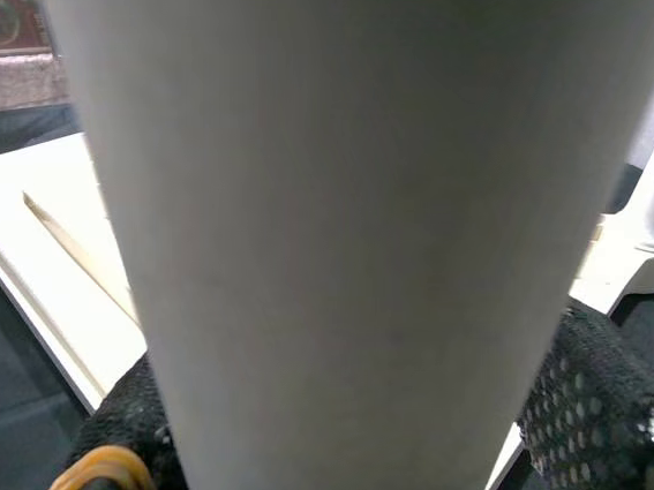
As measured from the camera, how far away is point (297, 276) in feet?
0.150

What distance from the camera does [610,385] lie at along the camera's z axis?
0.200 feet

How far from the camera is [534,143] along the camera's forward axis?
41 millimetres

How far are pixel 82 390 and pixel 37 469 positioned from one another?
0.049m

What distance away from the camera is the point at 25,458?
0.240 m

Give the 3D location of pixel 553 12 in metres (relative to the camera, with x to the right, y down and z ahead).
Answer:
(0.017, -0.018, 0.036)

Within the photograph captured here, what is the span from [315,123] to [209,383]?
3.4cm

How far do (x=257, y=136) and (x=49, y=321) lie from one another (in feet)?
0.928

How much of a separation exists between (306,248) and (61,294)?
0.293m

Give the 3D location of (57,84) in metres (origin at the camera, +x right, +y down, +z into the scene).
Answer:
(-0.541, -0.321, 0.940)

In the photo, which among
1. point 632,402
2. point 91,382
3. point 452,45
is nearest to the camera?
point 452,45

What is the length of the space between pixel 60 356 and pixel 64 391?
0.138ft

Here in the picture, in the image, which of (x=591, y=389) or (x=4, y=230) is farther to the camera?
(x=4, y=230)

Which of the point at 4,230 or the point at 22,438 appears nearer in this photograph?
the point at 22,438

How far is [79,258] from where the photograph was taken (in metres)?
0.322

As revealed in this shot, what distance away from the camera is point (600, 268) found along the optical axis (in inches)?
13.23

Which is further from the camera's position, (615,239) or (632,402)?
(615,239)

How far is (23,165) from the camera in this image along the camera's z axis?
0.429m

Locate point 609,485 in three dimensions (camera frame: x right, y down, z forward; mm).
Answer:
(36, 31, 58)

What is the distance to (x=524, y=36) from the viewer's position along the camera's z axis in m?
0.037

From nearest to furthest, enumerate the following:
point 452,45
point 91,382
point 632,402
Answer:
1. point 452,45
2. point 632,402
3. point 91,382

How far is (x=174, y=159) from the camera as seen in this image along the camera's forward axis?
0.042m
